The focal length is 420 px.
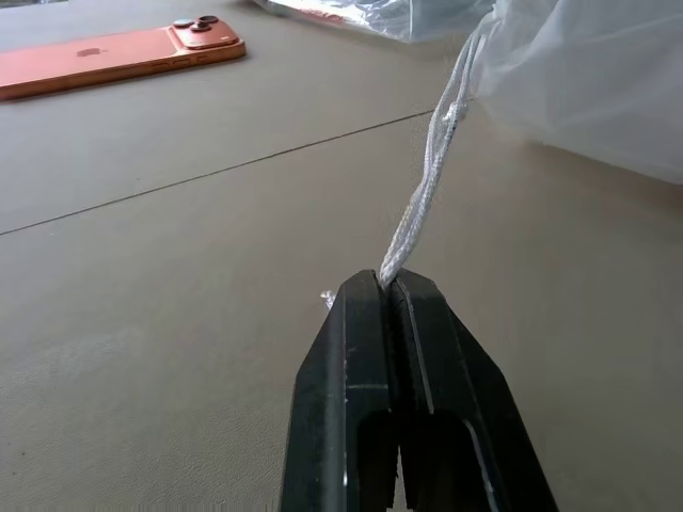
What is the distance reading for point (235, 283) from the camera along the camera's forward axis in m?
0.151

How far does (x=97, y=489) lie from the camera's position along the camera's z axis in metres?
0.105

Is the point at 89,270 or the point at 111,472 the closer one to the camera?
the point at 111,472

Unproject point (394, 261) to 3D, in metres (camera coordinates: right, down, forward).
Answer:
(0.012, 0.001, 0.099)

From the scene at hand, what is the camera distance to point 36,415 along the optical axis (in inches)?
4.63

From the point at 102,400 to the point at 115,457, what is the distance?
1.8 cm

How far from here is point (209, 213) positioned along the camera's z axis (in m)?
0.177

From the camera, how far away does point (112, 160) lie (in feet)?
0.674

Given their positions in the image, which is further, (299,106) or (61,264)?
(299,106)

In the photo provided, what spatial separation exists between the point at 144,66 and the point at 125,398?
24.0 cm

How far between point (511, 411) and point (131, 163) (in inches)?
8.01

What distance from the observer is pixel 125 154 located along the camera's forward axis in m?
0.209

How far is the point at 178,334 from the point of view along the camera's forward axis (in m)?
0.136

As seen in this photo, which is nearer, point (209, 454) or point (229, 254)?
point (209, 454)

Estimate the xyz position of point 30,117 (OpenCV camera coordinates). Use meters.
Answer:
(-0.189, -0.084, 0.247)

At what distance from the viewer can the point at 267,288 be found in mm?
149

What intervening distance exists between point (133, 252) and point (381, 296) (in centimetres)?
12.1
